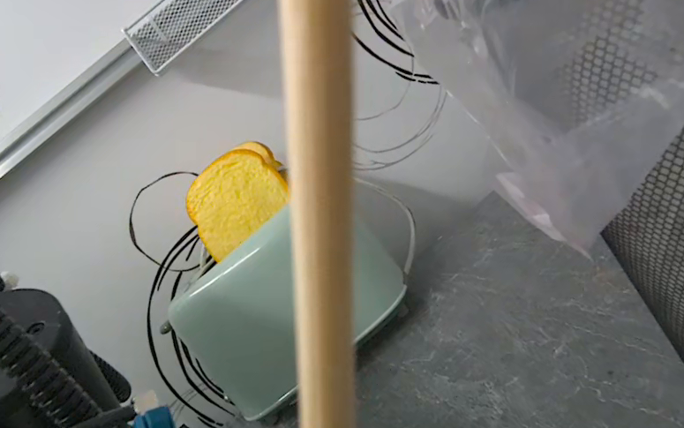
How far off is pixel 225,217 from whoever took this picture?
24.5 inches
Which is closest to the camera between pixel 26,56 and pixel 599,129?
pixel 599,129
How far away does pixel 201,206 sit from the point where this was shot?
24.6 inches
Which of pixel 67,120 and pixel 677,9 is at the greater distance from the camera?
pixel 67,120
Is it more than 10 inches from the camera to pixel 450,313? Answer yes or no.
yes
